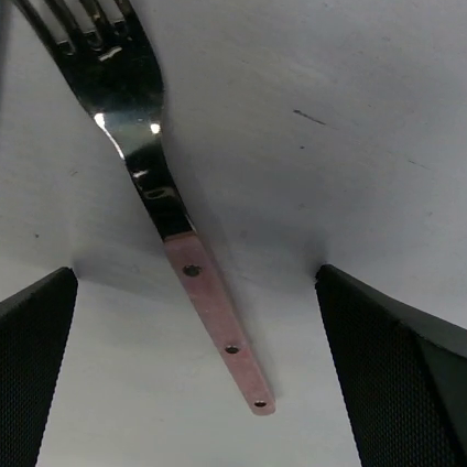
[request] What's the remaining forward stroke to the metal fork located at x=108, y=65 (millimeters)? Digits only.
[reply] 12
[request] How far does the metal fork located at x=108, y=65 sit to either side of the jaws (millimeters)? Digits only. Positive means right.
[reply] -21
